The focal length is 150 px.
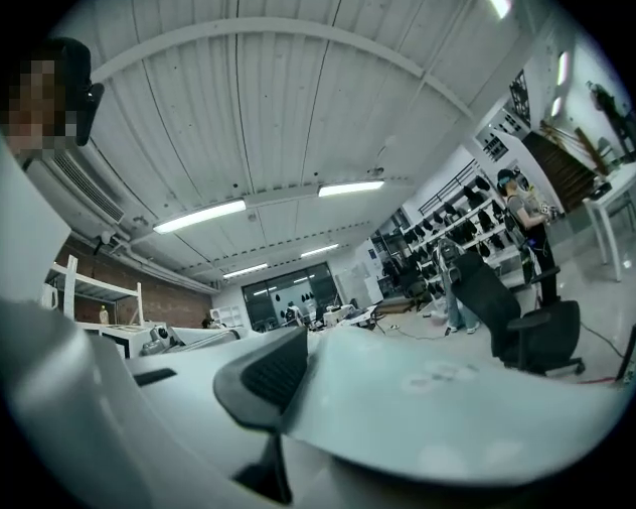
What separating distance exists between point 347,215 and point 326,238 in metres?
0.983

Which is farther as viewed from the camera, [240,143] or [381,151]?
[381,151]

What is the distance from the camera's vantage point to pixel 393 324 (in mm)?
3175

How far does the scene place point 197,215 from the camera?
4.813ft

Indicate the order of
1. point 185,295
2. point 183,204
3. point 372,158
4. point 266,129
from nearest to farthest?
1. point 266,129
2. point 183,204
3. point 372,158
4. point 185,295

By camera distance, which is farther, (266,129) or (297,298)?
(297,298)

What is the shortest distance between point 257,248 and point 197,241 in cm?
146.3

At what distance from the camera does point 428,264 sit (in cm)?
270.8

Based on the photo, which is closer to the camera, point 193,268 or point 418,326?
point 418,326

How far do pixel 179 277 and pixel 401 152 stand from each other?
506.2 cm

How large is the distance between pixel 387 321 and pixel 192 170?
4808mm

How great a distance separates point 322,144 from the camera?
1683 mm

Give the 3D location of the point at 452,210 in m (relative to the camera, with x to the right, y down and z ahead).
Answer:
(2.258, -0.739, 1.993)

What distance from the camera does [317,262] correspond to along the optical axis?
5238 millimetres

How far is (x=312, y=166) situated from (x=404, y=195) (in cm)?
292.4

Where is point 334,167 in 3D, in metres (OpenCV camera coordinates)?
(0.256, -1.337, 2.137)

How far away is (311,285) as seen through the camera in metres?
4.942

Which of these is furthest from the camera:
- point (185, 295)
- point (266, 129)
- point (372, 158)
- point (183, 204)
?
point (185, 295)

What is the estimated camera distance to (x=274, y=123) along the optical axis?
123.9 centimetres

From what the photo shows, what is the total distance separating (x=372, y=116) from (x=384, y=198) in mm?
2330

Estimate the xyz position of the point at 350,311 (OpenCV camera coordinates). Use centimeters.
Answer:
(62.8, 110.6, 277.6)

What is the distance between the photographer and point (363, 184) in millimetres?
2169

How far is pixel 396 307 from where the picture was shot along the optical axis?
4023 mm
